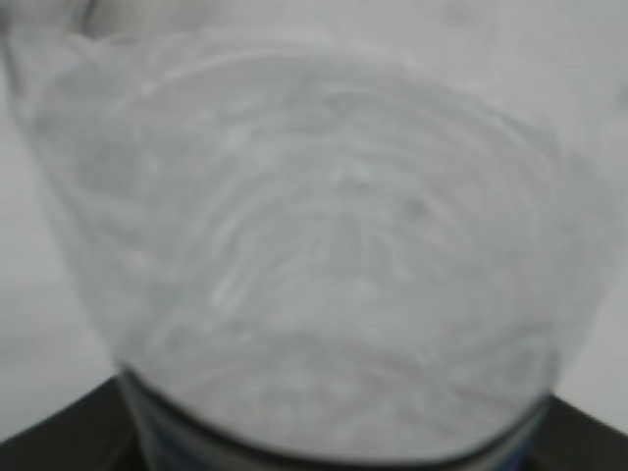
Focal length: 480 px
Q: How far does pixel x=31, y=228 lie from the point of view of this shot?
A: Approximately 379 mm.
Q: Give me the depth of pixel x=82, y=311.
A: About 324 mm.
Q: Give the range difference of pixel x=44, y=322 relative to pixel x=1, y=393.
A: About 46 mm.
Q: I'd like the distance from the camera to pixel x=32, y=227.
A: About 381 mm.
